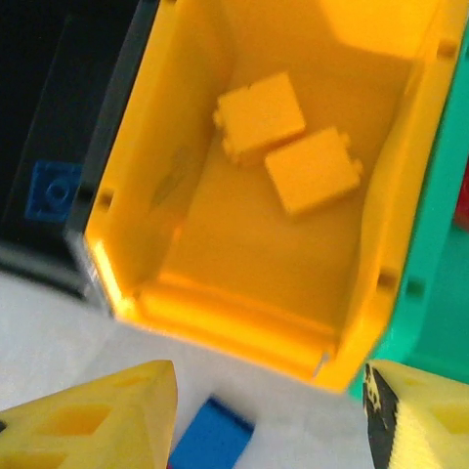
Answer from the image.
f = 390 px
Operator: Q: in the gripper frame, how should the end effector translate to align with the blue brick at pixel x=56, y=180?
Robot: Lining up the fingers on the blue brick at pixel x=56, y=180 means moving them 121 mm to the left and 4 mm up.
Operator: Q: in the gripper frame, how should the end effector translate to align with the yellow brick at pixel x=258, y=116?
Robot: Lining up the fingers on the yellow brick at pixel x=258, y=116 means moving them 5 mm to the left and 41 mm up.
Operator: If I wanted my jaws lined up with the yellow bin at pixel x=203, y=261, how far would I slide sideways?
Robot: Centering the tool tip on the yellow bin calls for a sideways translation of 36 mm to the left.
Operator: Forward gap along the gripper's pointing direction between gripper tips and the blue brick at pixel x=56, y=180?
Robot: The axial distance from the jaws to the blue brick at pixel x=56, y=180 is 142 mm.
